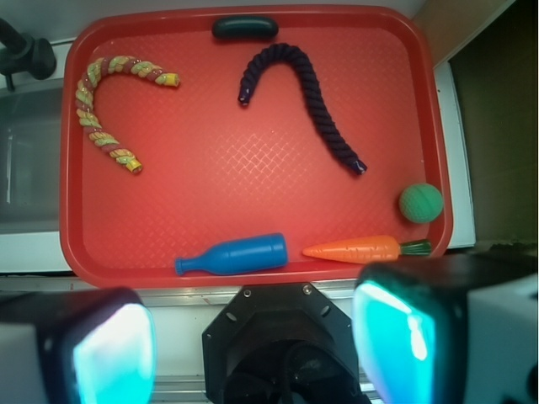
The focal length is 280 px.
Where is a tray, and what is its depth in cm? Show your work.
Pixel: (232, 172)
Edge pixels: (61, 153), (442, 137)
Span in pixels = √((442 - 61)² + (153 - 137)²) = 381 px
True span ≈ 40.5 cm
Distance from the camera = focal length × true span / span in pixels = 280 × 40.5 / 381 = 29.8 cm
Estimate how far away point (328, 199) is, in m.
0.291
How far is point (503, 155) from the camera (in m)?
0.261
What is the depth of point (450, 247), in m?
0.296
